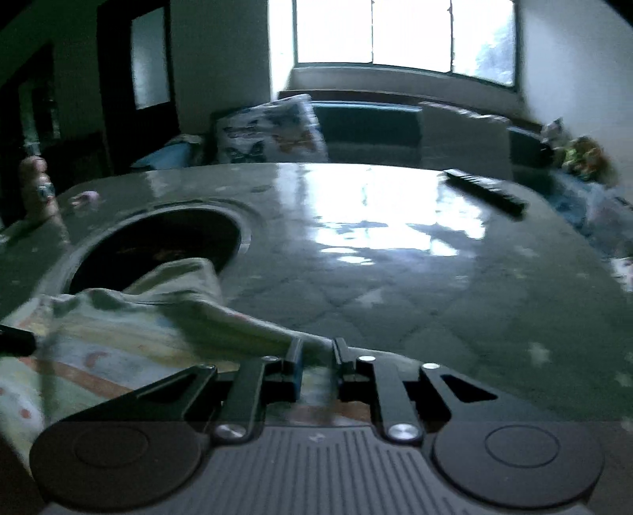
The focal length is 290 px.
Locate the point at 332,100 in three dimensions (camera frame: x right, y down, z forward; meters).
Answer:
(0.124, -1.304, 1.939)

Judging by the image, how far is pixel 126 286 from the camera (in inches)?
10.06

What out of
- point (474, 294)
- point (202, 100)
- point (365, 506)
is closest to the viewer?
point (365, 506)

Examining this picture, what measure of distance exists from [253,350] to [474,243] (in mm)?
267

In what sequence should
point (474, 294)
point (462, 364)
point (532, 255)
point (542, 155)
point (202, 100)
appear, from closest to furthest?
point (462, 364)
point (474, 294)
point (532, 255)
point (542, 155)
point (202, 100)

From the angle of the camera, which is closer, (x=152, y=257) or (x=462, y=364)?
(x=462, y=364)

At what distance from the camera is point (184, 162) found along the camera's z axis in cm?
152.6

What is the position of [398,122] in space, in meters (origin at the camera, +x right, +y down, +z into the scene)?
(0.502, -0.930, 1.587)

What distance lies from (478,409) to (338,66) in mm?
2785

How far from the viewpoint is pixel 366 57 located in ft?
6.734

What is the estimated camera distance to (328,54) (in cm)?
209.0

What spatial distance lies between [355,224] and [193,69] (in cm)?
215.9

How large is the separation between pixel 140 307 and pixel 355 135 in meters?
1.774

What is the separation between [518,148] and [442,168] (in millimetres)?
608

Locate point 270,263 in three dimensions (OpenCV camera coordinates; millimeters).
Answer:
(-43, -10, 272)

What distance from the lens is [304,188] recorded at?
439mm

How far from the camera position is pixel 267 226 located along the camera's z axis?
0.336m

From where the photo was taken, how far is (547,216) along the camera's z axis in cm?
37.4

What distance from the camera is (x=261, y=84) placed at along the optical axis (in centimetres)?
169.1

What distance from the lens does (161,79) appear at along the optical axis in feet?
6.497

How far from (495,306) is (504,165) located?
1.712 meters

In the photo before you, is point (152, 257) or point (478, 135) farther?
point (478, 135)

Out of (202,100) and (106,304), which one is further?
(202,100)
